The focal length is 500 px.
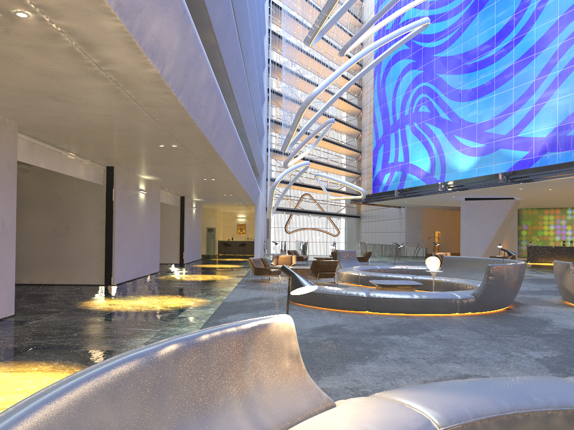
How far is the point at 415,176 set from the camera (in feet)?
113

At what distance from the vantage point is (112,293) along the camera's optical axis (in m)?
12.4

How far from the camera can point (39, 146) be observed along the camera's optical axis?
1047 centimetres

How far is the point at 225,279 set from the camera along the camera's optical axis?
55.5 ft

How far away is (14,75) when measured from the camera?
622 centimetres

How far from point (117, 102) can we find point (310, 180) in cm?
4230

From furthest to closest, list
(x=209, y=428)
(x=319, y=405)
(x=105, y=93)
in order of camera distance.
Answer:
(x=105, y=93), (x=319, y=405), (x=209, y=428)

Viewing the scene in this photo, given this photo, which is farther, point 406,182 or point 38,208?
point 406,182

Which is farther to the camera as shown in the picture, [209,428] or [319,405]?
[319,405]

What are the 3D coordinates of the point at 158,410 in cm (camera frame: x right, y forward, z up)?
(-54, 211, -76)

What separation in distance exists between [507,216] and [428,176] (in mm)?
5503

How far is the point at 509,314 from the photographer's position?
382 inches

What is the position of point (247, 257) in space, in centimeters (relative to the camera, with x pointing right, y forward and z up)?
(-264, 3323, -173)

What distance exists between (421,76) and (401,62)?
10.5ft

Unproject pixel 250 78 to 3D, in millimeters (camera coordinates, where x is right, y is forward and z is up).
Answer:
(-1672, 22972, 7122)

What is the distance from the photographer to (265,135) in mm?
38305

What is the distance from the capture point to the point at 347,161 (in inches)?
2216

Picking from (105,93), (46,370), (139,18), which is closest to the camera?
(139,18)

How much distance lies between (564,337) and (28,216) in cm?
1360

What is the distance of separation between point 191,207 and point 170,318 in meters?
18.6

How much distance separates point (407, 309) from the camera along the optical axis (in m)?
9.38

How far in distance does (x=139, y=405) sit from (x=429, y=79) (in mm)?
34390

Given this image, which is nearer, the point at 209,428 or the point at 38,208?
the point at 209,428
